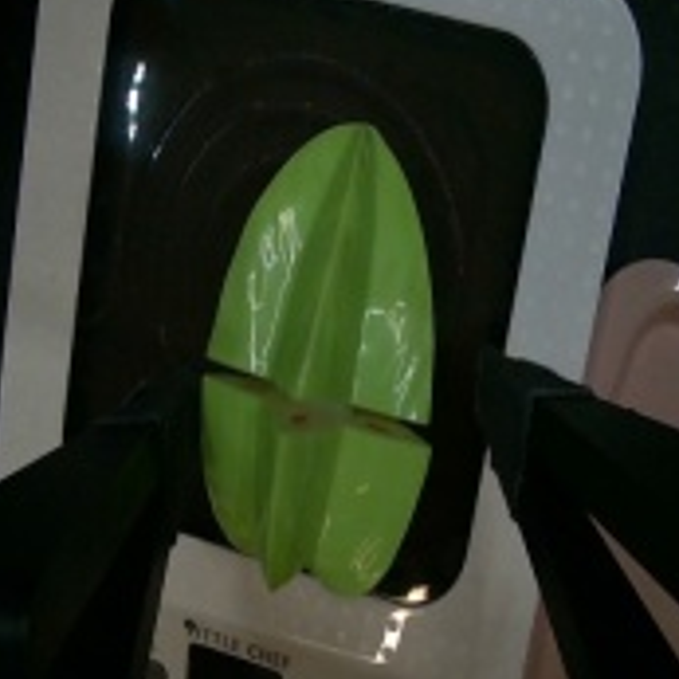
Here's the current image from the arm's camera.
Of the spot at <594, 84> and the spot at <669, 331>, the more distant from the viewpoint is the spot at <669, 331>.
The real-world distance between the spot at <669, 331> and the stove at <88, 209> is approximately 178mm.
Taking depth into account, the spot at <594, 84> and the spot at <162, 272> are 126mm apart.
The distance from the spot at <445, 253> to the spot at <335, 13> is 58mm.
